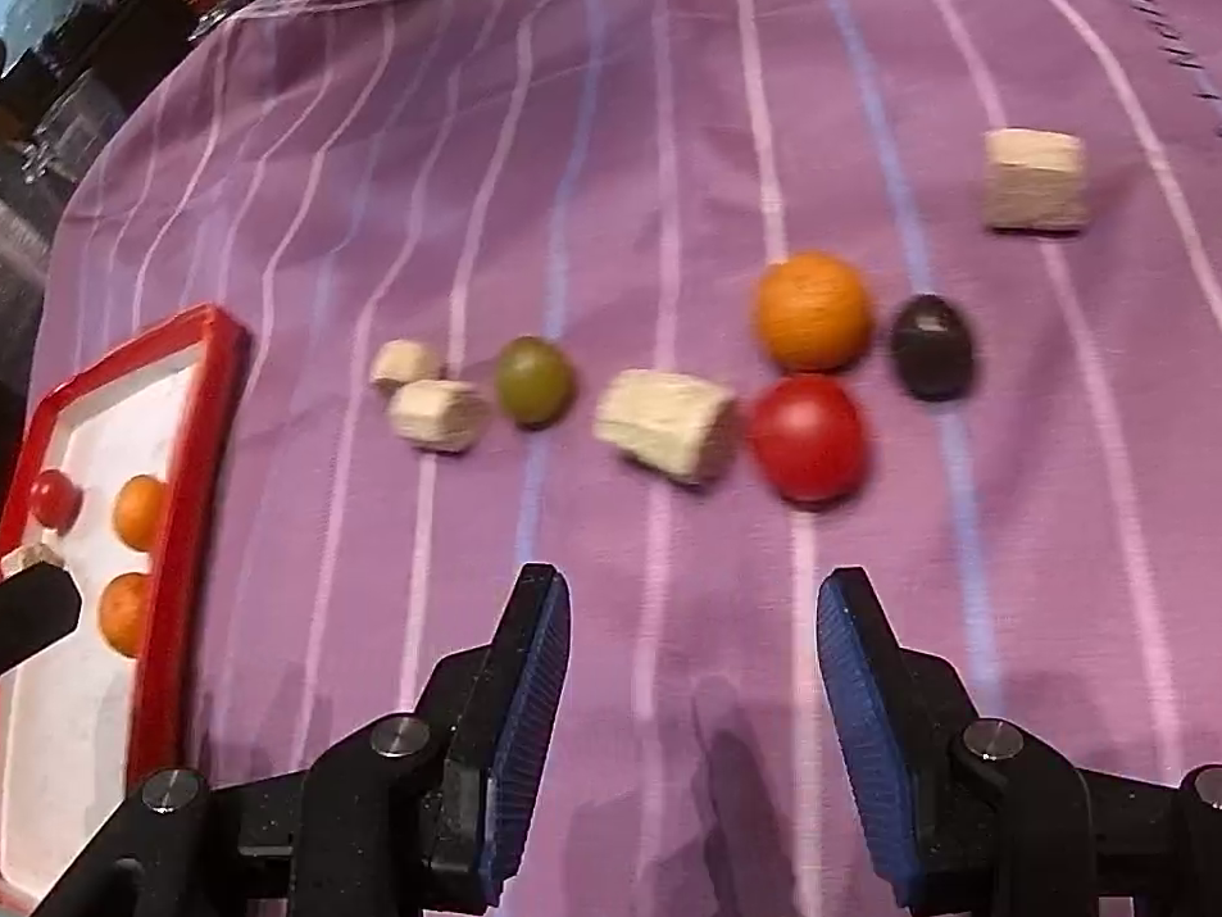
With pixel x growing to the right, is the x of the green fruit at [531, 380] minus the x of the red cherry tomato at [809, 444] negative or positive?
negative

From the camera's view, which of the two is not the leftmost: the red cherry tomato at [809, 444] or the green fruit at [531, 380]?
the red cherry tomato

